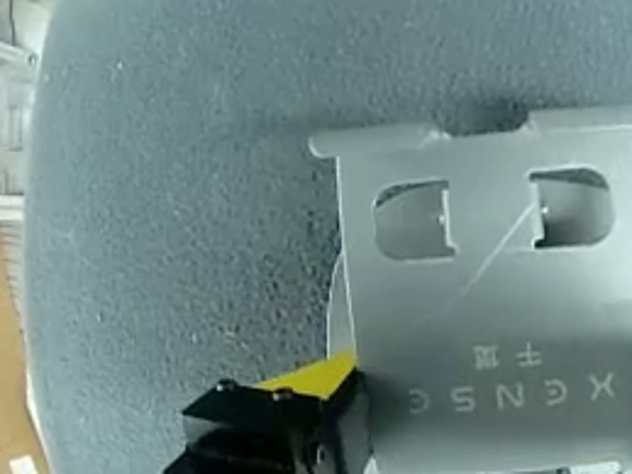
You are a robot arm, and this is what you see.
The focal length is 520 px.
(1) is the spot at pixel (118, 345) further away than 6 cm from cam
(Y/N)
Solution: Y
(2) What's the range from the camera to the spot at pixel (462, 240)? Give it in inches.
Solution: 3.7 in
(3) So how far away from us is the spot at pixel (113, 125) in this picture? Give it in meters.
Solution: 0.150 m
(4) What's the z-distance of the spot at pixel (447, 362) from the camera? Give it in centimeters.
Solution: 9.3 cm
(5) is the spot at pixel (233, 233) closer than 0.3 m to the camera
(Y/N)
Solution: Y
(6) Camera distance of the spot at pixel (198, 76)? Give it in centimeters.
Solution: 13.7 cm
